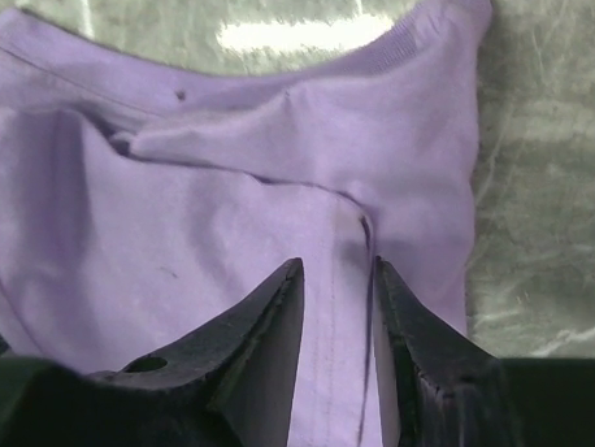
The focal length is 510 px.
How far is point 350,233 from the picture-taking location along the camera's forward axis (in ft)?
0.533

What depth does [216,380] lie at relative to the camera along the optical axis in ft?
0.227

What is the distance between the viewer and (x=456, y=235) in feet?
0.488

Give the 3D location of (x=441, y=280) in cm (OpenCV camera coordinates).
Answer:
(4.5, 1.8, 15.6)

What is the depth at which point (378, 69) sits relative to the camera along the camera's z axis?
145mm

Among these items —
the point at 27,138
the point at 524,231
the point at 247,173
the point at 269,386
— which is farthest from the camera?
the point at 27,138

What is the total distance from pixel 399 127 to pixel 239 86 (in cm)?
6.5

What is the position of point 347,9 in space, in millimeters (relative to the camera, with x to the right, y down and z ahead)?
(15, -66, 154)

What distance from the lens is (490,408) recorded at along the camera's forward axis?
33 millimetres

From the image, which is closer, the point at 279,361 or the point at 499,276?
the point at 279,361

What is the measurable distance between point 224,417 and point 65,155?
0.169 metres

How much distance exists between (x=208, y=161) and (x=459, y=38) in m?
0.093

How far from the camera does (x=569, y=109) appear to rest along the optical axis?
0.134 meters

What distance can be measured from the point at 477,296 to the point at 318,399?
2.91 inches

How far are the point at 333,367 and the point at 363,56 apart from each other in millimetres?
109

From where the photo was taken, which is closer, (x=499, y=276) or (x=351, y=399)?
(x=499, y=276)

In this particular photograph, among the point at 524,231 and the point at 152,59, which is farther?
the point at 152,59

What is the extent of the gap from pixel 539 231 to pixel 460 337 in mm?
77

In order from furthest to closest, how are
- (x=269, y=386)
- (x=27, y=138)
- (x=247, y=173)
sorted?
(x=27, y=138) → (x=247, y=173) → (x=269, y=386)

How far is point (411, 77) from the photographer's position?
128mm

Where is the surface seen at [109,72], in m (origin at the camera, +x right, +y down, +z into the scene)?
(-0.071, -0.058, 0.200)

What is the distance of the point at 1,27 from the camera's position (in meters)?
0.215

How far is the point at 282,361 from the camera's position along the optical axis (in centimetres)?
11.5
